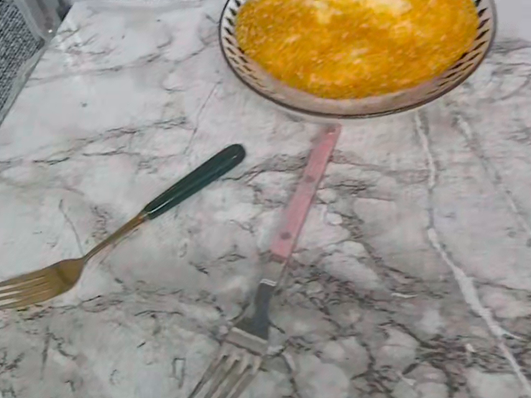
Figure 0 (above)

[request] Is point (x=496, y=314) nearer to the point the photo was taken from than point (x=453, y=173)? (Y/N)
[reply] Y
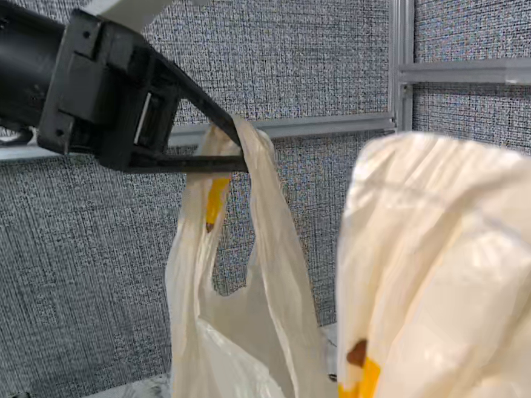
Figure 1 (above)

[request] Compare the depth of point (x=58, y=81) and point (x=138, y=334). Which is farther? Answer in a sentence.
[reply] The farther one is point (x=138, y=334).
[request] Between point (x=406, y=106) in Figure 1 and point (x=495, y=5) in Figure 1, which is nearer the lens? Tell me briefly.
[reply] Point (x=495, y=5) in Figure 1, it seems.
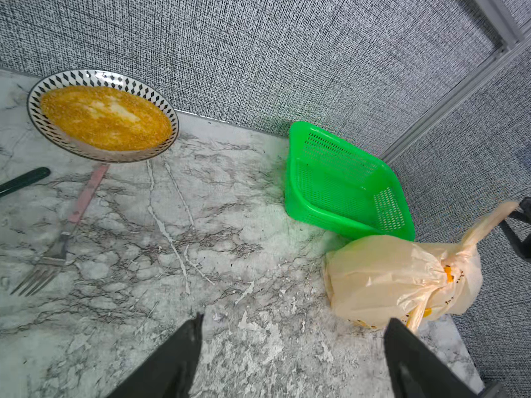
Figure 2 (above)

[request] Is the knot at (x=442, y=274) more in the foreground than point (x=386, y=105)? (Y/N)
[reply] Y
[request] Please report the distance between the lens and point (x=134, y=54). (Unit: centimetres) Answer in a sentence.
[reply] I'd say 47.1 cm.
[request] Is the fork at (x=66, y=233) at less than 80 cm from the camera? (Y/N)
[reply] Y
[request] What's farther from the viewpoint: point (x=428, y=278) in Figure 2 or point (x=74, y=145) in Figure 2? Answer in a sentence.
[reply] Point (x=74, y=145) in Figure 2 is farther.
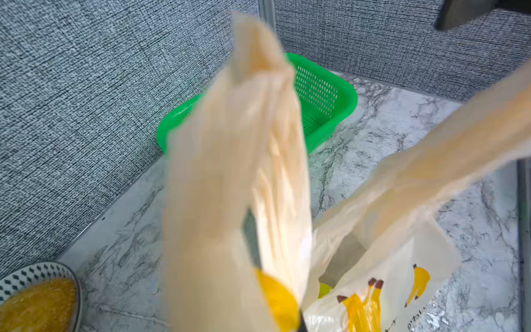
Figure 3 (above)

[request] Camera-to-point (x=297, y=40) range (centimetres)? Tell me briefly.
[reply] 69.9 cm.
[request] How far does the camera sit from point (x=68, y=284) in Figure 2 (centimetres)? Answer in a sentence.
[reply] The camera is 31.1 cm from point (x=68, y=284) in Figure 2.
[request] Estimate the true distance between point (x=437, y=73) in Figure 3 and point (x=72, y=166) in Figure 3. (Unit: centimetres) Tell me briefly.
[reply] ~87.8 cm
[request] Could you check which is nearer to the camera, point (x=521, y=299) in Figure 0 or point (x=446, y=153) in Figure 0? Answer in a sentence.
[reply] I'd say point (x=521, y=299) in Figure 0.
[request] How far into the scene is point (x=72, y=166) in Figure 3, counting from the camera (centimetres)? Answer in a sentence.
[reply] Point (x=72, y=166) in Figure 3 sits about 40.8 cm away.
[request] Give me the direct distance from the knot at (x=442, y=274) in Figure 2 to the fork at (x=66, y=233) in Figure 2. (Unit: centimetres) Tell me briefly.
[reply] Looks like 53.7 cm.
